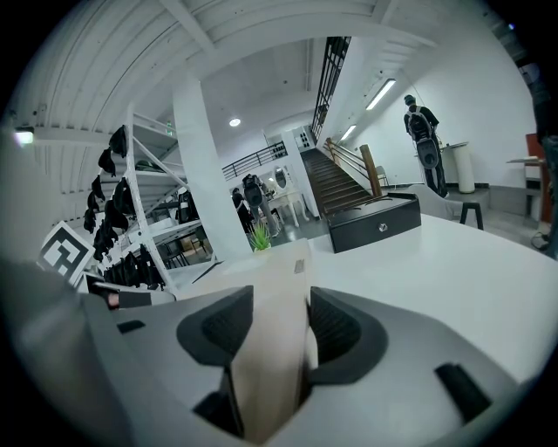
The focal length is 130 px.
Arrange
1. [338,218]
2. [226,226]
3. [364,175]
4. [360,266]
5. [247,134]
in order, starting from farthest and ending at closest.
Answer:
[247,134] → [364,175] → [226,226] → [338,218] → [360,266]

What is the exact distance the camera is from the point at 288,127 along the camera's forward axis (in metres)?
5.543

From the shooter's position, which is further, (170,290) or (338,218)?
(170,290)

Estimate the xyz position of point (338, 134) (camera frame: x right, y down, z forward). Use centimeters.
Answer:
(222.1, -347.7, 430.4)

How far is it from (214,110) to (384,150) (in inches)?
238.88

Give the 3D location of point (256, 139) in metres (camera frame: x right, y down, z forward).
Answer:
(-1.219, -4.176, 5.746)

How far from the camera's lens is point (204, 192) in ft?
3.226

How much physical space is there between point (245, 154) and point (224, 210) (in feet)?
19.763

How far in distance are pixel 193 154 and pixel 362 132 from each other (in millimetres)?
4934

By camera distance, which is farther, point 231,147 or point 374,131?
point 231,147

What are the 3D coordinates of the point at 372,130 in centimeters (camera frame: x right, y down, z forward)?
(275.3, -283.4, 299.8)

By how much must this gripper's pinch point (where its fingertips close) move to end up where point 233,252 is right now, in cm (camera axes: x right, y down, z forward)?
(-41.7, 19.7, 99.4)

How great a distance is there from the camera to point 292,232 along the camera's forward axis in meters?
2.730

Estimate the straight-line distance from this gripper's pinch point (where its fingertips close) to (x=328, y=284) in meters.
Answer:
0.150

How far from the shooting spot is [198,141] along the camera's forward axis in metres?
0.930

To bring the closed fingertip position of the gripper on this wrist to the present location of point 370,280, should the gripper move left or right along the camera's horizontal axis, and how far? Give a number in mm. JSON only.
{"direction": "right", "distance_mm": 149}

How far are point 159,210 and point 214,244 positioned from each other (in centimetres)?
618.4

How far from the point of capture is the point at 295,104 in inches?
178.87

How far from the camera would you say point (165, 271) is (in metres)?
0.595

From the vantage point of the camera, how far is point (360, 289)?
0.172m

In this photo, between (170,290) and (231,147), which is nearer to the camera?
(170,290)

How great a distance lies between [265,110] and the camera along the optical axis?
4.646 meters

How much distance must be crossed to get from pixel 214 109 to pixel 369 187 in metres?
5.985

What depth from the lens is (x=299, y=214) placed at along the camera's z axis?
3442 mm

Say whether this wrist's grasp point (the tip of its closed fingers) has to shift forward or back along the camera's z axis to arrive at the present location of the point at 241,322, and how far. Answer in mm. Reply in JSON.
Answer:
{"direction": "back", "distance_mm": 27}

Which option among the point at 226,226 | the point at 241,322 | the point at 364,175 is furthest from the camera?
the point at 364,175

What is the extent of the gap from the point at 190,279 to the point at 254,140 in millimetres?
6699
